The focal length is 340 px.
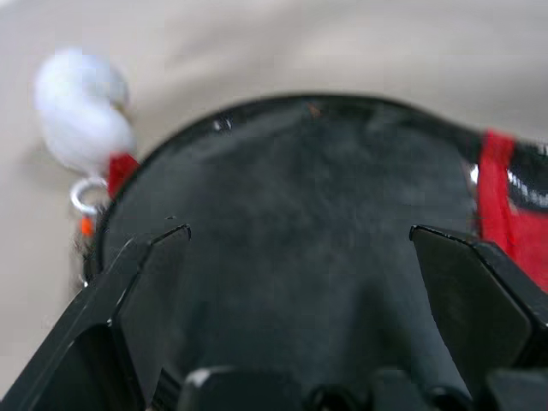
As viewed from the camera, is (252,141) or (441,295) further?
(252,141)

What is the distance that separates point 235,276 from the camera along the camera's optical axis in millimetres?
134

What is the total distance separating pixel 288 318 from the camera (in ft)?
0.399

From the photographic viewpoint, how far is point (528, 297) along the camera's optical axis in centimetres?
6.2

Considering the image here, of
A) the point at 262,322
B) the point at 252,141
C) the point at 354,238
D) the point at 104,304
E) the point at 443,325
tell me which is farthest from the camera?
the point at 252,141

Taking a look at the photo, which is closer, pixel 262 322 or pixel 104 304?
pixel 104 304

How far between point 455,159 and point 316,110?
0.267ft

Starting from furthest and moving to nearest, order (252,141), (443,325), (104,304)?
(252,141) → (443,325) → (104,304)

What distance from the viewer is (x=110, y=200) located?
16.4 cm

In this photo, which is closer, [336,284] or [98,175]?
[336,284]

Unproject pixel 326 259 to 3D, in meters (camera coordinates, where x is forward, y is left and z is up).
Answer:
(0.142, -0.023, -0.022)

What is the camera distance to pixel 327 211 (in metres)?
0.158

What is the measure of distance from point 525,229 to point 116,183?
0.197 metres

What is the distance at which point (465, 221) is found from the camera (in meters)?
0.145

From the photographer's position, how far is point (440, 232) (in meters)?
0.089

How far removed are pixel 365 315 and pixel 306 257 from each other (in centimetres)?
3.6

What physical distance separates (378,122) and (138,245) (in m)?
0.156

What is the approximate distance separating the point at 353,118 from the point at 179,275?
0.470ft

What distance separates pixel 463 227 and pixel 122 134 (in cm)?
18.8

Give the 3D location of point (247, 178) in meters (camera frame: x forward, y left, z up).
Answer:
(0.173, 0.012, 0.015)

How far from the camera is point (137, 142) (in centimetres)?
21.0

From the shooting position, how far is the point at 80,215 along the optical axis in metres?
0.176

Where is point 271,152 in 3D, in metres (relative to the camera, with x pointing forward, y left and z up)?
(0.184, 0.001, 0.030)
